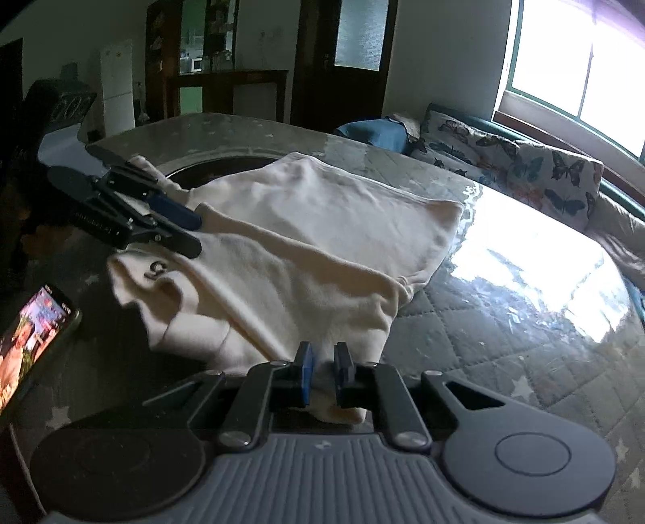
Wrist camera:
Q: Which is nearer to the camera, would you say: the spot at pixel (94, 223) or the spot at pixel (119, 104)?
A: the spot at pixel (94, 223)
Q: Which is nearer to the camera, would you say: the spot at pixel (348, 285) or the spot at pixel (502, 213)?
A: the spot at pixel (348, 285)
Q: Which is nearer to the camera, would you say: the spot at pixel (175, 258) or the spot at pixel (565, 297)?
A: the spot at pixel (175, 258)
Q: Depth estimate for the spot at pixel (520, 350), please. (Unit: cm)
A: 19.9 cm
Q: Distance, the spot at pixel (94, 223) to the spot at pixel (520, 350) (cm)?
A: 33.4 cm
